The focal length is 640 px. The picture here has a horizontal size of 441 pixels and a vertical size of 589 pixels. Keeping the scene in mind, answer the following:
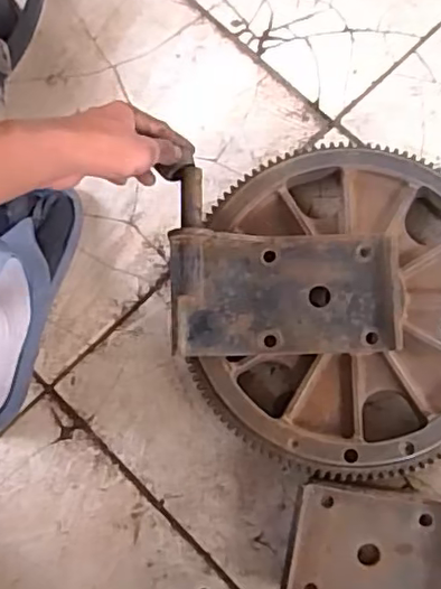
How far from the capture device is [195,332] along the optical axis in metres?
0.58

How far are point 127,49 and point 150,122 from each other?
24.3cm

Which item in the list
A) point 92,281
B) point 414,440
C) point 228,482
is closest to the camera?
point 414,440

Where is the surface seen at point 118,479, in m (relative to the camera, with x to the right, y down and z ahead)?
(-0.096, 0.177, 0.614)

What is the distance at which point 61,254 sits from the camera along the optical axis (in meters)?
0.65

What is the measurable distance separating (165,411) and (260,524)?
0.14 metres

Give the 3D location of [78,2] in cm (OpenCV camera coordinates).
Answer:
(-16.1, -33.6, 77.3)

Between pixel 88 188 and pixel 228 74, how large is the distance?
202 millimetres

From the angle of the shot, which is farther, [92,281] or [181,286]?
[92,281]

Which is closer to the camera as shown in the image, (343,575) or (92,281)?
(343,575)

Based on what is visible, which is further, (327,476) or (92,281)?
(92,281)

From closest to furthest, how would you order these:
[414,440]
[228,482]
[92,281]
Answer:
[414,440] < [228,482] < [92,281]

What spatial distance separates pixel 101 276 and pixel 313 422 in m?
0.27

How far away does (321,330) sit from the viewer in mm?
576

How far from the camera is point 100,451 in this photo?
0.62 m

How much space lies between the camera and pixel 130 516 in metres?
0.60

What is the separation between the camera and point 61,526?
0.61 metres

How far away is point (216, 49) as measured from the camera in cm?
74.3

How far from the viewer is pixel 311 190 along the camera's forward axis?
67.4 cm

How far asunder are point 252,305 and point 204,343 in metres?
0.06

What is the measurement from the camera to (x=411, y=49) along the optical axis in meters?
0.72

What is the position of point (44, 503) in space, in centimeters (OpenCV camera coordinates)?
(-16.5, 19.8, 61.5)

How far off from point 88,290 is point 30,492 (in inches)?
8.01
